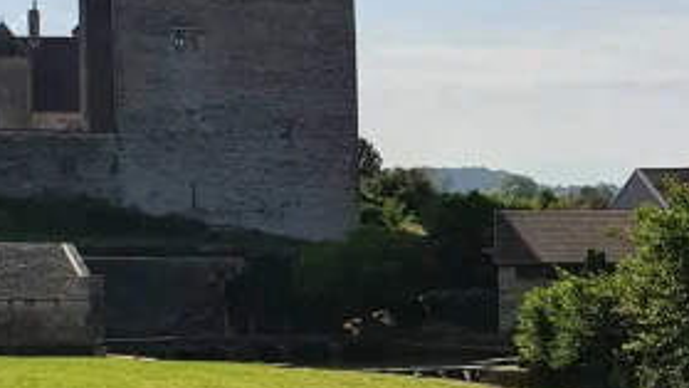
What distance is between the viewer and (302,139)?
58.1 metres

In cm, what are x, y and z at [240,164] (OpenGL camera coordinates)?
(-371, 106, -5811)

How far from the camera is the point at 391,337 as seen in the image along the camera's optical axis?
49148mm

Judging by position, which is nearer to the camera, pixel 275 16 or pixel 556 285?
pixel 556 285

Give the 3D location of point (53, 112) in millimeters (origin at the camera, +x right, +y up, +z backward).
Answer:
(-13587, 3800, -76059)

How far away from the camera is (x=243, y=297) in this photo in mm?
52207

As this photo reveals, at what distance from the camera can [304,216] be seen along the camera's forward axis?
58287 mm

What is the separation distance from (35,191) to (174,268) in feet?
29.1

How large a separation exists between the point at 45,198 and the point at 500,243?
19569mm

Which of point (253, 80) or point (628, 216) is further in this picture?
point (253, 80)

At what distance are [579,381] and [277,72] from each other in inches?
1094

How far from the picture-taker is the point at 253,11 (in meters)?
57.6

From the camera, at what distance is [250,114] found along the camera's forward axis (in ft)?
190

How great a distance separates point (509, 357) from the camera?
4293 cm

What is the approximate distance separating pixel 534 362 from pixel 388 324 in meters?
15.1

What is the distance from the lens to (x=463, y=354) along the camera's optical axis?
4465 cm

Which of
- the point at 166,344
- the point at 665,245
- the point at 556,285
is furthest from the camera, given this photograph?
the point at 166,344

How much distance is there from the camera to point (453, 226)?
52.1 meters

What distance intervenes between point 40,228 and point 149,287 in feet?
22.5

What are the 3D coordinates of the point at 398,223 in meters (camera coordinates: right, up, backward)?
(2.05, -1.12, -60.56)

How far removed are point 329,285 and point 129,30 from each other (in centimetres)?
1308

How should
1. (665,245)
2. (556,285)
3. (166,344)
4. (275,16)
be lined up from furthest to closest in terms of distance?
(275,16) > (166,344) > (556,285) > (665,245)

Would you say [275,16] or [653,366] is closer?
[653,366]
